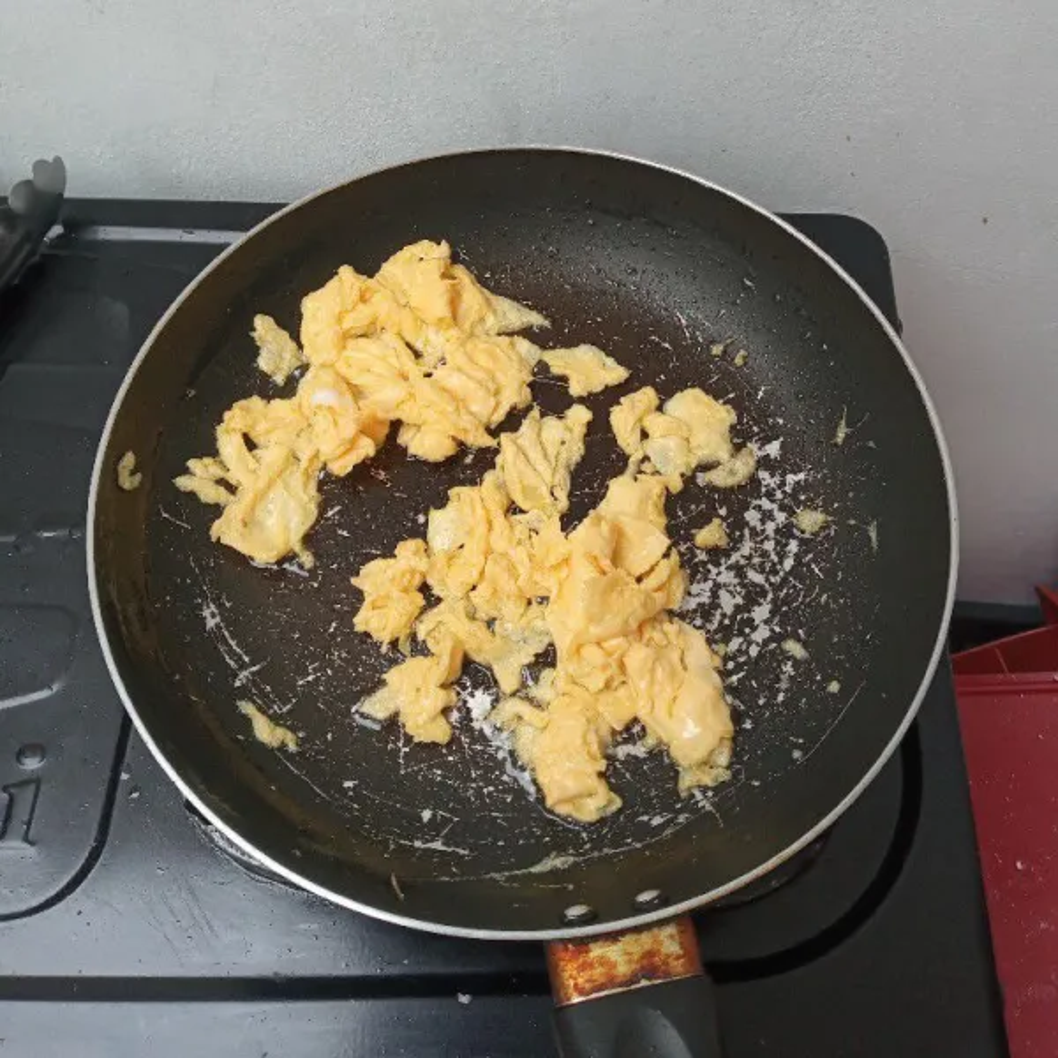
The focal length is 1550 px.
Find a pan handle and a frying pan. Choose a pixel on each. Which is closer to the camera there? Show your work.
Pan handle: at (633, 995), depth ≈ 41.7 cm
Frying pan: at (745, 595), depth ≈ 51.8 cm
Comparison: 41.7 < 51.8
Answer: pan handle
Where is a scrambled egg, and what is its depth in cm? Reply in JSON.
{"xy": [376, 388], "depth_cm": 54.4}
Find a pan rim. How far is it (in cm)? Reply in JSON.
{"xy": [581, 928], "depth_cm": 42.5}
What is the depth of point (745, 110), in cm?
54.5
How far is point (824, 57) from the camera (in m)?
0.524
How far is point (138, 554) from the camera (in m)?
0.512
